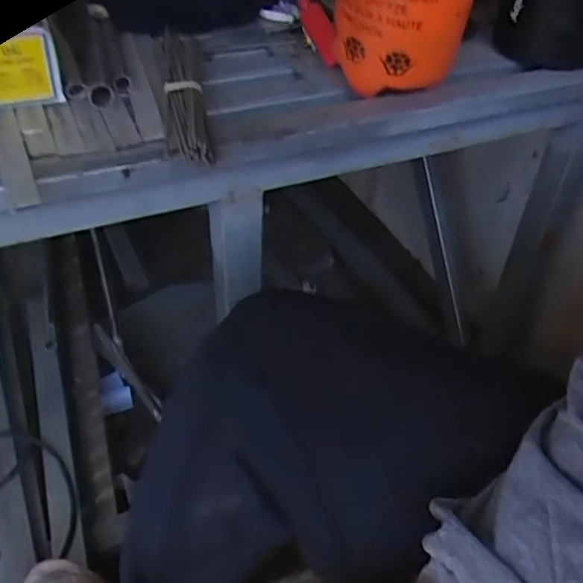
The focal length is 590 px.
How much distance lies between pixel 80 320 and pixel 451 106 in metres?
1.458

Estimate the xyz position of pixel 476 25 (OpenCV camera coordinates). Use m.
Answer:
(0.259, -0.371, 0.821)

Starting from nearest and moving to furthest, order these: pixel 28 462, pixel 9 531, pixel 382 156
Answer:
pixel 382 156
pixel 9 531
pixel 28 462

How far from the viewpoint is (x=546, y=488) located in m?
0.319

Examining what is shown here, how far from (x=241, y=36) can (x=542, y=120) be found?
0.405 meters

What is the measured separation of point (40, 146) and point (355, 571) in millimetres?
435

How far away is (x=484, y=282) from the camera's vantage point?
1334 millimetres

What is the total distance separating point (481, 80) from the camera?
0.708 metres

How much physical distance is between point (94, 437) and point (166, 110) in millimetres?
1356

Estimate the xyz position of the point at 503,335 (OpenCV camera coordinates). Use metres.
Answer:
(0.434, 0.089, 1.203)

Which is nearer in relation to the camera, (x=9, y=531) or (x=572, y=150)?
(x=572, y=150)

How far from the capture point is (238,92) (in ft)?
2.086

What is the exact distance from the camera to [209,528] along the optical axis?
47.6cm

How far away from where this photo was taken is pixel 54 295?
172.9cm

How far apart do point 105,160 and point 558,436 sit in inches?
16.49

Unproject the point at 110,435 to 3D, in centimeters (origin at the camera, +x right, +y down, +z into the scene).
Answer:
(-38.6, 30.6, 125.5)

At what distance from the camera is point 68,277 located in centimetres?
171.9

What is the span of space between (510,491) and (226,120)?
1.395 ft

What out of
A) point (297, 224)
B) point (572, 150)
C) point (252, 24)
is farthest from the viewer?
point (297, 224)

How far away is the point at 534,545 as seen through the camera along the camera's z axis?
311 mm

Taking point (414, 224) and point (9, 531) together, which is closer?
point (9, 531)

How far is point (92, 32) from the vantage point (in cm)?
64.9

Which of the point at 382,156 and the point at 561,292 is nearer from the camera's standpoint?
the point at 382,156
